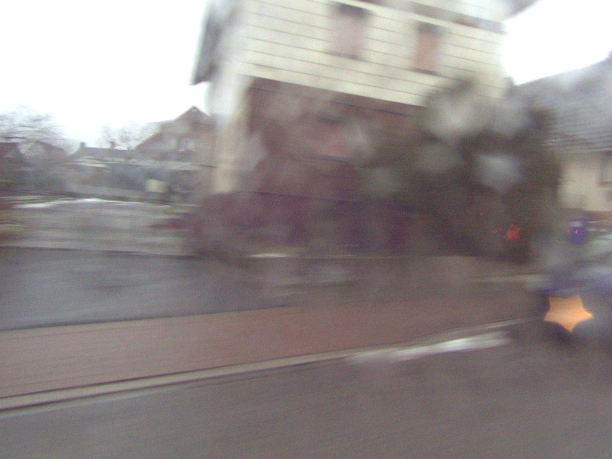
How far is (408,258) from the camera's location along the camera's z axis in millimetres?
9336

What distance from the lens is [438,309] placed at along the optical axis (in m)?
7.17

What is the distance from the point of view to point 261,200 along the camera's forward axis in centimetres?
1043

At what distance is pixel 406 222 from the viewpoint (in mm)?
9343

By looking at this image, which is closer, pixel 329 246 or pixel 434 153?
pixel 329 246

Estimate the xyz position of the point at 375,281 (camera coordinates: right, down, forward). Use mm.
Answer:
(1294, 934, 8869)

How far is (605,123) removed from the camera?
62.8 feet

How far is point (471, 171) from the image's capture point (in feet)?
31.4

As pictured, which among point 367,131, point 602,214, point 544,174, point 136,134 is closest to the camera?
point 367,131

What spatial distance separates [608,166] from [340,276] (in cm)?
1534

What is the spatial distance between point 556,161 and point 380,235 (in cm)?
479

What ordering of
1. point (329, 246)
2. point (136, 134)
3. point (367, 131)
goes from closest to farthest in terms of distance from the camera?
point (329, 246) < point (367, 131) < point (136, 134)

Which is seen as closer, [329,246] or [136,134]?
[329,246]

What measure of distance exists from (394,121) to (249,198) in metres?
3.90

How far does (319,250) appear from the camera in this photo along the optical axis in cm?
863

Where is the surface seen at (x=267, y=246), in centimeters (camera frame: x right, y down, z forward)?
(-73, 30, 904)

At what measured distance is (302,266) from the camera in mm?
8135

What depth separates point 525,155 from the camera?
1026 centimetres

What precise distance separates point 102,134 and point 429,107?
2522cm

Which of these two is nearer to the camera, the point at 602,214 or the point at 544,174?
the point at 544,174

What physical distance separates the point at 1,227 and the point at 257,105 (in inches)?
235

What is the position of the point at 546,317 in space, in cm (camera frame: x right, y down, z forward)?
(296, 104, 589)

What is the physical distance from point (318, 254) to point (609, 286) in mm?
4449
